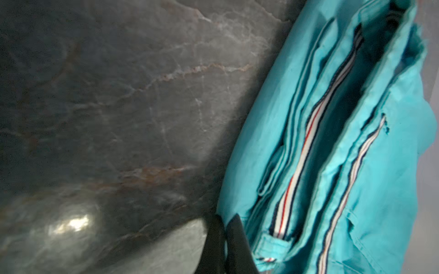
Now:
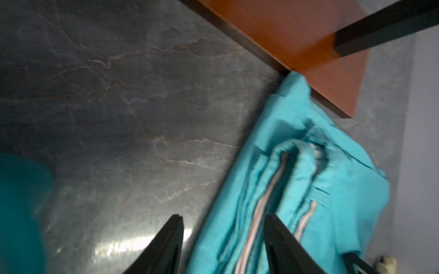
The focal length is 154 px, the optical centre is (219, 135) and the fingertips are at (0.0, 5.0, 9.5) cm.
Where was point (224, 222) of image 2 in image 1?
[270, 136]
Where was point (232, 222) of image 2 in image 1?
[280, 137]
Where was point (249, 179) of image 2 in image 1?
[311, 66]
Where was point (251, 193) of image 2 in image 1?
[310, 92]
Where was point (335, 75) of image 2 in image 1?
out of view
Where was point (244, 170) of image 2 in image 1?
[302, 52]
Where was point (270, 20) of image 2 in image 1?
out of view
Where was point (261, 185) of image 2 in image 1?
[324, 78]
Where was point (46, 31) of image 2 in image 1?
out of view
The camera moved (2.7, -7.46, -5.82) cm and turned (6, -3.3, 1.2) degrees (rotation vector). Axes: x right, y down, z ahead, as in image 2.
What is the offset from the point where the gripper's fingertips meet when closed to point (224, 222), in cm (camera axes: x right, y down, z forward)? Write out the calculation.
Match in image 1: (270, 136)
Lens distortion: small
With the camera's turn undone = (270, 136) rotated by (-6, 3.3, -1.2) degrees = (281, 151)
Shift in y = 151 − 222 = -71 px
Pixels from centre = 151 − 135 = 16 px
Depth = (focal length × move down − pixels from centre × move ahead) ÷ shift = (154 × (-7.46) − 16 × (-5.82)) ÷ (-71) = (-1148.84 − (-93.12)) ÷ (-71) = -1055.72 ÷ (-71) = 14.9 cm
Right of the camera ≈ 0.4 cm
Down from the camera ≈ 8.0 cm
From the fingertips = (right, down, depth) − fingertips = (0.4, 8.0, 14.9) − (0.0, 5.0, 9.5) = (0.4, 3.0, 5.4) cm
Between the fingers? no
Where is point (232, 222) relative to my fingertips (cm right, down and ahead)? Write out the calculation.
Match in image 1: (280, 137)
Lens distortion: small
With the camera's turn undone = (280, 137) rotated by (-6, 3.3, -1.2) degrees = (291, 152)
Shift in y = 152 − 222 = -70 px
Pixels from centre = 152 − 135 = 17 px
Depth = (focal length × move down − pixels from centre × move ahead) ÷ shift = (154 × (-7.46) − 17 × (-5.82)) ÷ (-70) = (-1148.84 − (-98.94)) ÷ (-70) = -1049.9 ÷ (-70) = 15.0 cm
Right of the camera ≈ 1.2 cm
Down from the camera ≈ 8.0 cm
From the fingertips = (right, down, depth) − fingertips = (1.2, 8.0, 15.0) − (0.0, 5.0, 9.5) = (1.2, 3.0, 5.5) cm
Between the fingers? no
